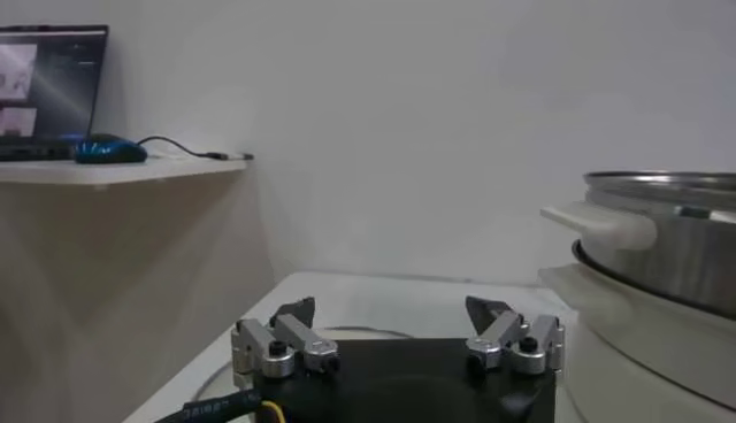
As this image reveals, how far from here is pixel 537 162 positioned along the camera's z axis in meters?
0.64

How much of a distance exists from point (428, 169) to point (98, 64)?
0.65 meters

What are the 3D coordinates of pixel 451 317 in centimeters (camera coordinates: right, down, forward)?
(11.6, 14.9, 54.8)

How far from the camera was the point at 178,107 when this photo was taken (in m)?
0.71

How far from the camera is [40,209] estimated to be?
2.576 ft

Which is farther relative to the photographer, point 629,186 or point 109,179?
point 109,179

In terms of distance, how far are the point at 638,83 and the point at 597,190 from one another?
40.8cm

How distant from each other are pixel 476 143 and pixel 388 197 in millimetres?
179

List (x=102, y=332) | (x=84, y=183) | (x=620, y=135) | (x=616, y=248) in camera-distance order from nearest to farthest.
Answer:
1. (x=616, y=248)
2. (x=84, y=183)
3. (x=620, y=135)
4. (x=102, y=332)

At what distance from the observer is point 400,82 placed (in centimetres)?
64.4

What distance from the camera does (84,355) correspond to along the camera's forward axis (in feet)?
2.75

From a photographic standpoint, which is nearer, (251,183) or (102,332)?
(251,183)

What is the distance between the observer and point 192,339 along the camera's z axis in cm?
79.2

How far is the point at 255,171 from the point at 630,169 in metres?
0.65

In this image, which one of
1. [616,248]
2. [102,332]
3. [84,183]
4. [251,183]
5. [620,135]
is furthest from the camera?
[102,332]

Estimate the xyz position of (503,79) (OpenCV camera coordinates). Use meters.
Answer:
(0.216, -0.222, 0.618)

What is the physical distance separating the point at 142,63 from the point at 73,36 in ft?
0.48

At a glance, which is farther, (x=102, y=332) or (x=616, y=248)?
(x=102, y=332)

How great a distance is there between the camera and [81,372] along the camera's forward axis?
33.46 inches

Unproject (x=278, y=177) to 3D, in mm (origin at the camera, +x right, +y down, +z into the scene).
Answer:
(-174, -70, 708)

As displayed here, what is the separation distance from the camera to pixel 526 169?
0.64m

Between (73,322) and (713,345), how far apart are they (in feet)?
3.49

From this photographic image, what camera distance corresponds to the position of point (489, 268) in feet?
2.23
